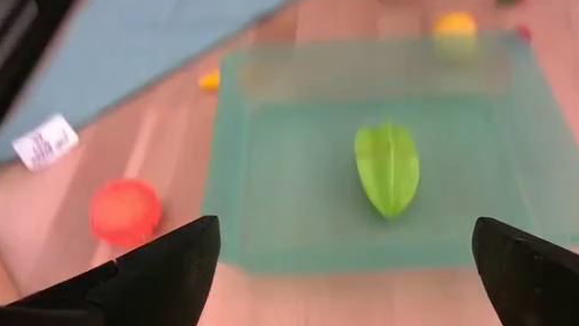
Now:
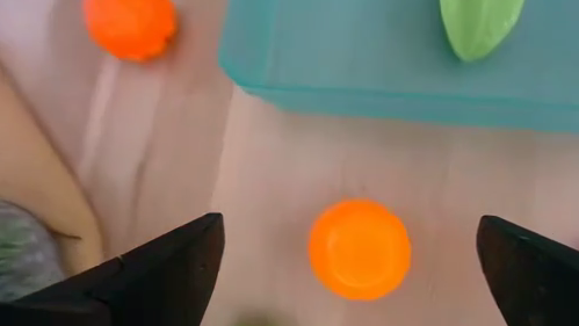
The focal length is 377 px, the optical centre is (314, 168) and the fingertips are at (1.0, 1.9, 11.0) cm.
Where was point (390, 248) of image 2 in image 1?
out of view
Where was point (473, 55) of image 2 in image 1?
[393, 211]
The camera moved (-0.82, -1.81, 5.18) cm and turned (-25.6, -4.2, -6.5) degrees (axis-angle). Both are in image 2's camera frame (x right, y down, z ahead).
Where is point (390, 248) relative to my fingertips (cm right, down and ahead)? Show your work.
Same point in image 1: out of view, so can't triangulate
Depth by eye ≈ 17.6 cm
Right of the camera = (x − centre x) × depth ÷ focal length = (390 − 314) × 17.6 ÷ 377 = 3.5 cm
Down from the camera = (y − centre y) × depth ÷ focal length = (248 − 168) × 17.6 ÷ 377 = 3.7 cm
Offset = (right, down, depth) − fingertips = (3.5, 3.7, 17.6) − (1.0, 1.9, 11.0) = (2.5, 1.8, 6.6) cm
Would closing now pinch that exact spot? no
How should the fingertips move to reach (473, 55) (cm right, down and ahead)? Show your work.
Same point in image 1: (393, 211)
Lens distortion: small
Corrected for the turn = (393, 211) rotated by (25.6, 4.2, 6.5) degrees = (431, 48)
Disparity in x = 431 − 473 = -42 px
Pixels from centre = 431 − 314 = 117 px
Depth = (focal length × move right − pixels from centre × move ahead) ÷ disparity = (377 × (-0.82) − 117 × 5.18) ÷ (-42) = (-309.14 − 606.06) ÷ (-42) = -915.2 ÷ (-42) = 21.8 cm
Right of the camera = (x − centre x) × depth ÷ focal length = (473 − 314) × 21.8 ÷ 377 = 9.2 cm
Down from the camera = (y − centre y) × depth ÷ focal length = (55 − 168) × 21.8 ÷ 377 = -6.5 cm
Offset = (right, down, depth) − fingertips = (9.2, -6.5, 21.8) − (1.0, 1.9, 11.0) = (8.2, -8.4, 10.8) cm
Would closing now pinch that exact spot? no
